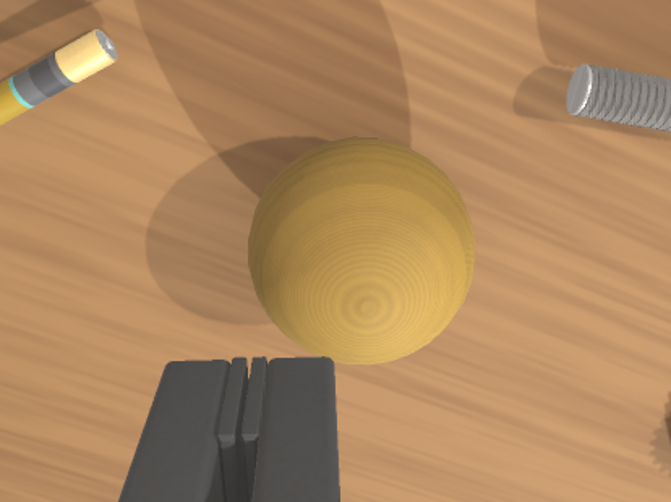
How far does the spot at pixel [367, 480] lie from the point of view of this shot? In inches, please.
Answer:
roughly 11.4 in
Let me know the depth of the ball seen at [362, 250]. In inches, please.
Answer:
roughly 6.8 in
Tell me: the spot at pixel [516, 280] or the battery seen at [46, 78], which is nearer the camera?
Answer:
the battery seen at [46, 78]
What's the depth of the spot at pixel [660, 298] in this frame? In inches, please.
Answer:
roughly 10.0 in
how far away is the spot at pixel [410, 473] from the camera in this shot
In inches, please.
Answer:
roughly 11.4 in
15 in: is the spot at pixel [490, 352] farther than that from the camera? (yes/no)
Answer:
no
